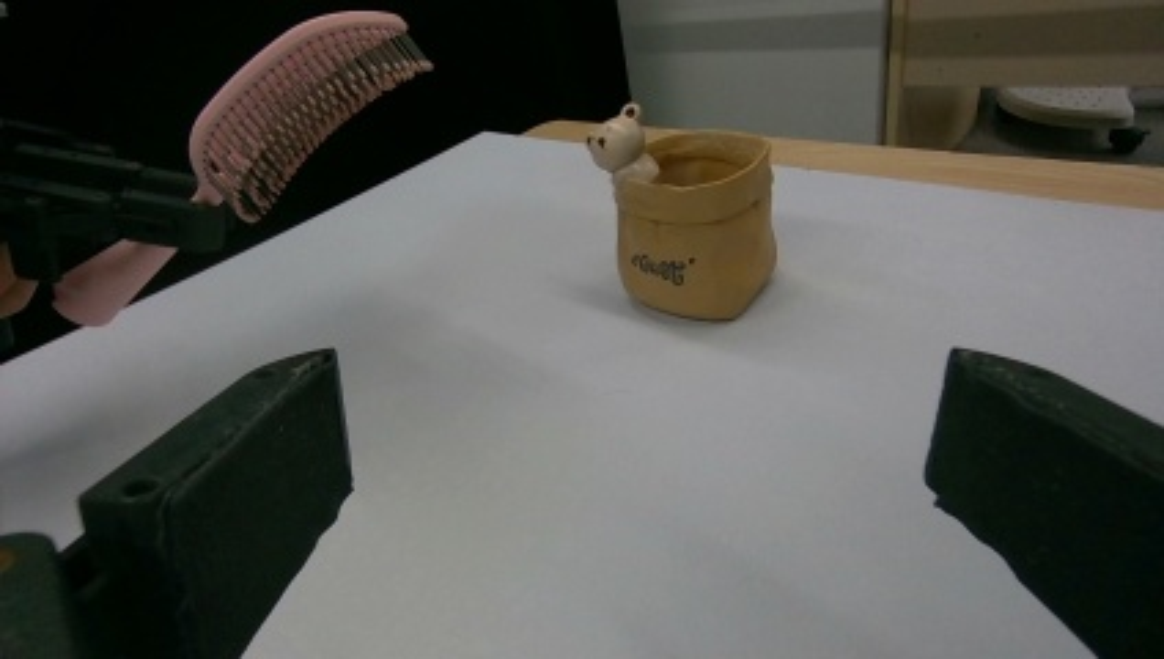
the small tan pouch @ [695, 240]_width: 7.4 cm.
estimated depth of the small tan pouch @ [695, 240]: 28.0 cm.
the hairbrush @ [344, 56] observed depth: 26.1 cm.
